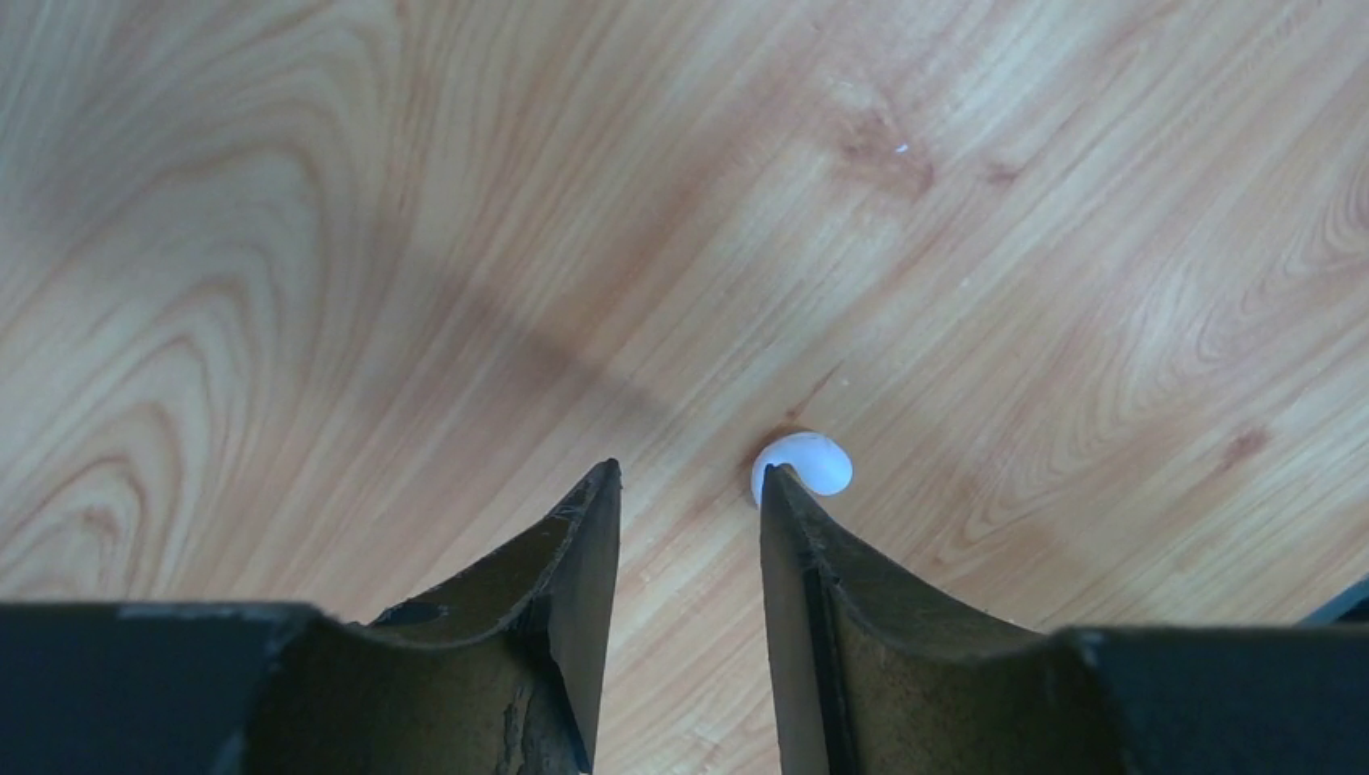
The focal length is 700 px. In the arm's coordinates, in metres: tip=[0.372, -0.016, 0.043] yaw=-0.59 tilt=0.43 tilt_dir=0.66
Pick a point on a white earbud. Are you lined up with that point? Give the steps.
White earbud: at (819, 460)
Where the gripper would land: (673, 403)
Offset right in the image: about 0.039 m
Offset up in the image: about -0.016 m
Image right, in the arm's axes = (cos(yaw), sin(yaw)) = (cos(-0.59), sin(-0.59)) = (0.831, -0.556)
Image up, in the arm's axes = (-sin(yaw), cos(yaw)) = (0.556, 0.831)
Move = offset right * image right + offset up * image up = 0.039 * (0.831, -0.556) + (-0.016) * (0.556, 0.831) = (0.024, -0.035) m
Target = tip + move = (0.372, -0.016) + (0.024, -0.035) = (0.396, -0.051) m
Distance to move = sqrt(0.024^2 + (-0.035)^2) = 0.042 m
Lined up (within 0.02 m)? 0.042 >= 0.02, so no
